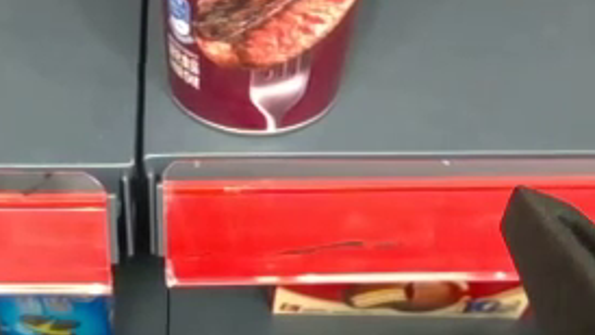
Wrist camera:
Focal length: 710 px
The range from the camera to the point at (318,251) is 26.3 cm.
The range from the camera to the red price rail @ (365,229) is 26.2 cm.
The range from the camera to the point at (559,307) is 11.5 cm.
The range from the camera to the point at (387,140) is 26.3 cm.
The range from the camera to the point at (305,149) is 25.6 cm.
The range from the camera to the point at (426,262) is 27.2 cm.
